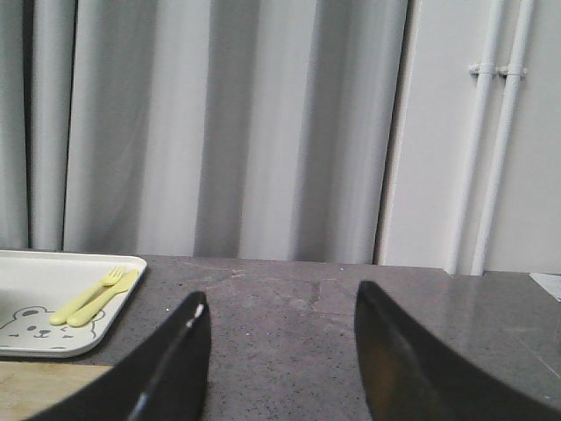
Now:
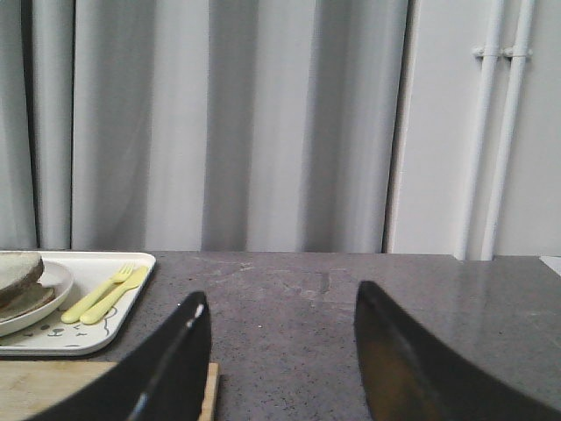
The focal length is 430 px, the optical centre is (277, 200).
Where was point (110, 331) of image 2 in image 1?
[96, 335]
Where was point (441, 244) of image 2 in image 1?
[432, 257]
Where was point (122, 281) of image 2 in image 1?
[111, 285]
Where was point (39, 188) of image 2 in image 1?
[32, 187]
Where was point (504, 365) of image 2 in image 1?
hidden
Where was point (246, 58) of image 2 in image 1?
[245, 66]
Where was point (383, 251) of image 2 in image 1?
[374, 262]
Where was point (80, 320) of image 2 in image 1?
[67, 322]
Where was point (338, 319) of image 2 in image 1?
[326, 329]
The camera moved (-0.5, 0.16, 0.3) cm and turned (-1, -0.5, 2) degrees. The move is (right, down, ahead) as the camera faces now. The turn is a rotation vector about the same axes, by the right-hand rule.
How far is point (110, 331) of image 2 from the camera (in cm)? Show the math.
Match in image 1: (96, 335)
Lens distortion: small
Without the rotation = (96, 335) rotated by (1, 0.5, -2) degrees = (106, 332)
Parallax in x = 106 - 110 = -4 px, too small to triangulate
Depth by eye ~ 49.4 cm
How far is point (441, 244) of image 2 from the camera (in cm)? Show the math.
Match in image 1: (432, 257)
Lens distortion: small
Without the rotation = (432, 257) rotated by (1, 0.5, -2) degrees = (438, 244)
Parallax in x = 438 - 441 = -3 px, too small to triangulate
Depth by eye ~ 78.2 cm
